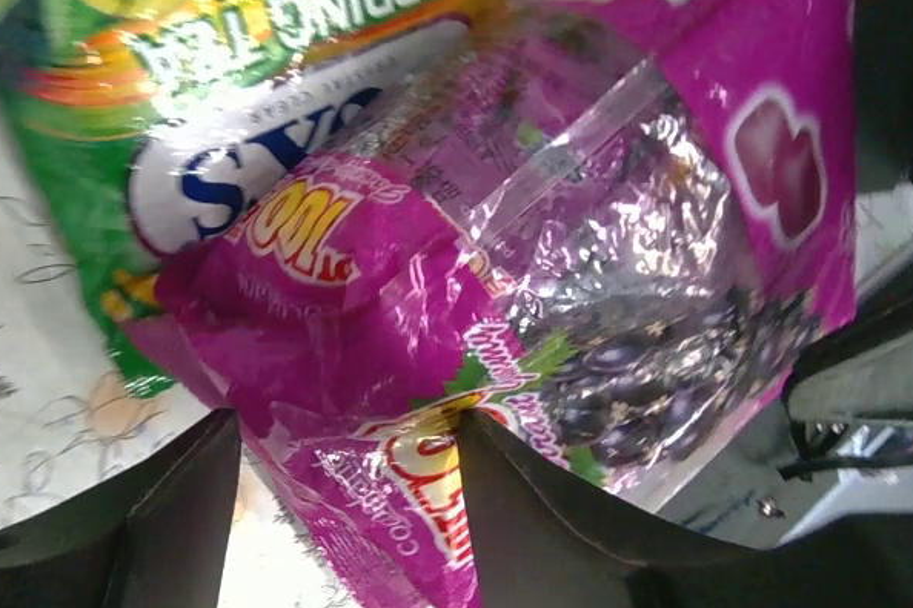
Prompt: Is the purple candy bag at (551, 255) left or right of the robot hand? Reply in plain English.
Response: Aligning the TCP with the purple candy bag at (551, 255) requires a shift to the right.

